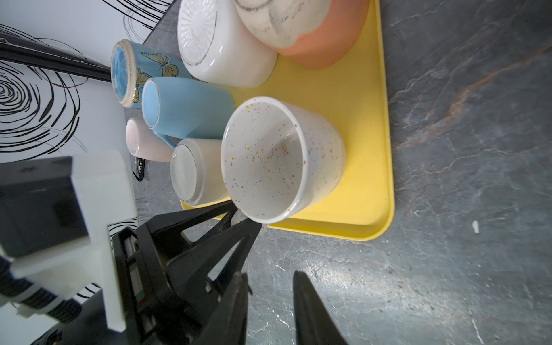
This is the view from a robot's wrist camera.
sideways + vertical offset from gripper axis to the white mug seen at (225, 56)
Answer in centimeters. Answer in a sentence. In gripper coordinates, pointing the fingers straight at the white mug seen at (225, 56) calls for a shift of 4.1 centimeters left and 9.6 centimeters up.
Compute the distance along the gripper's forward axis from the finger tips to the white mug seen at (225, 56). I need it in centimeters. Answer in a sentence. Measured along the approach axis, the fingertips are short of the white mug seen at (225, 56) by 15.3 centimeters.
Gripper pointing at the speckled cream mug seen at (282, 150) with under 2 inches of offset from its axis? yes
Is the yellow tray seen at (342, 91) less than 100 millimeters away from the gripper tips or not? no
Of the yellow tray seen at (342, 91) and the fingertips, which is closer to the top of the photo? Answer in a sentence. The yellow tray seen at (342, 91) is closer to the top edge than the fingertips.
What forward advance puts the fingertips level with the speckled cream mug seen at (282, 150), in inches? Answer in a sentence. The remaining forward travel before the fingers are even with the speckled cream mug seen at (282, 150) is 5.8 inches.
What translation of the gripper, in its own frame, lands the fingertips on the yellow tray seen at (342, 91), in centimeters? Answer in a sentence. Measured from the fingertips in the gripper's frame, the yellow tray seen at (342, 91) lies 7.6 centimeters right, 6.7 centimeters up and 14.7 centimeters forward.
